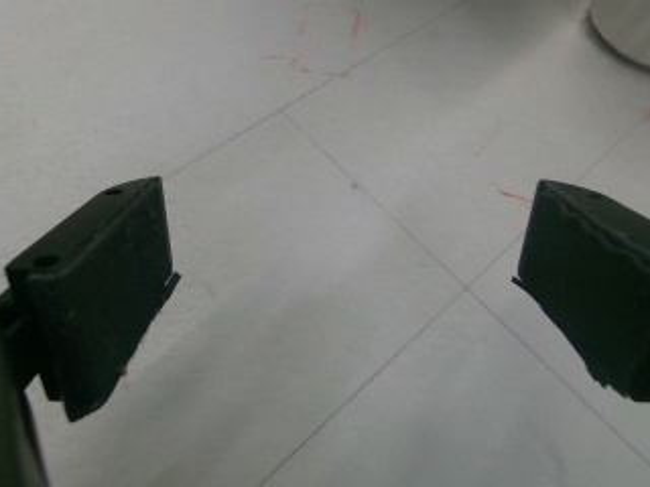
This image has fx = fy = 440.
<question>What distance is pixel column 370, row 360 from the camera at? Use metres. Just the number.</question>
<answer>0.126</answer>
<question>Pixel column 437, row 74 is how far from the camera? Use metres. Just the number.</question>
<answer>0.182</answer>
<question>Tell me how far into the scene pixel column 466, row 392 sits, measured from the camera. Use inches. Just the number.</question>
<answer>4.9</answer>
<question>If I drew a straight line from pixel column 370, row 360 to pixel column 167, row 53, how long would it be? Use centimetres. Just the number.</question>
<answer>14.2</answer>
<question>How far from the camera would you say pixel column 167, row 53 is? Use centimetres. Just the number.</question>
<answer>17.4</answer>
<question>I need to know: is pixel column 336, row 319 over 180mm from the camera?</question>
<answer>no</answer>
